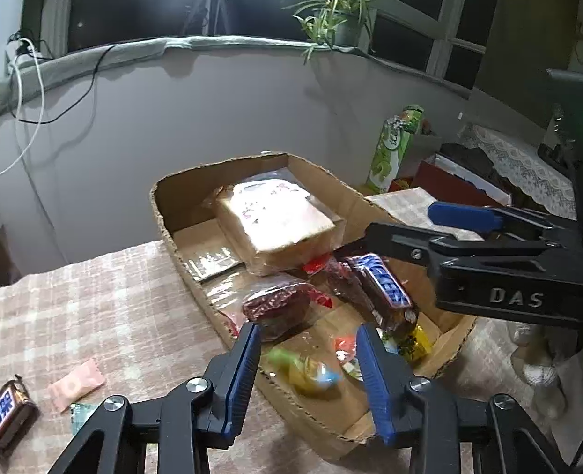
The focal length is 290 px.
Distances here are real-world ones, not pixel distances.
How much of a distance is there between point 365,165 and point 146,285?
0.825 meters

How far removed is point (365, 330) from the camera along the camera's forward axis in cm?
10.7

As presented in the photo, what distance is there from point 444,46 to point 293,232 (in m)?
2.156

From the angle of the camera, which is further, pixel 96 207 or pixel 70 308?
pixel 96 207

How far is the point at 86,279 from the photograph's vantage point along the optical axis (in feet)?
0.705

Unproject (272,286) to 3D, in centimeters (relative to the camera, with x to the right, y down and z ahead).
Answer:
(-1.3, 3.4, 19.6)

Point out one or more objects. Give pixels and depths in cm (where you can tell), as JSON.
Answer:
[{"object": "small brown chocolate bar", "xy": [5, 420]}, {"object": "green jelly cup", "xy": [310, 369], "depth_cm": 16.9}, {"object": "cardboard box", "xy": [160, 207]}, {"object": "bagged bread slice", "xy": [275, 226], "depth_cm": 24.3}, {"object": "pink sweet", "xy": [78, 383], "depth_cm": 13.9}, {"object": "green wrapper", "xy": [80, 416]}]

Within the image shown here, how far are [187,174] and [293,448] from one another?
23.9 cm

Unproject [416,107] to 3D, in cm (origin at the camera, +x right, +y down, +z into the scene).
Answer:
(38.6, -41.6, 78.5)

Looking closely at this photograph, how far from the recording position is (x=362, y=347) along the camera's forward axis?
10.1 cm

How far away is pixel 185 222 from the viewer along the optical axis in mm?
276

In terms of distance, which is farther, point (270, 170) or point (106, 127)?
point (106, 127)

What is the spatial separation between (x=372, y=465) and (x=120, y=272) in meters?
0.252

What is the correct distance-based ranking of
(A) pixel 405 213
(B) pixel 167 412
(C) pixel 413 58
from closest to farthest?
(B) pixel 167 412
(A) pixel 405 213
(C) pixel 413 58

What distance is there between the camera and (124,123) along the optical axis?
1.600 feet

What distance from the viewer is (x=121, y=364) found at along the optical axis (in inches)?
6.45

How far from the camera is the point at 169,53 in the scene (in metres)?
0.449

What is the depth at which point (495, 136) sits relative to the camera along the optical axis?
91.6cm
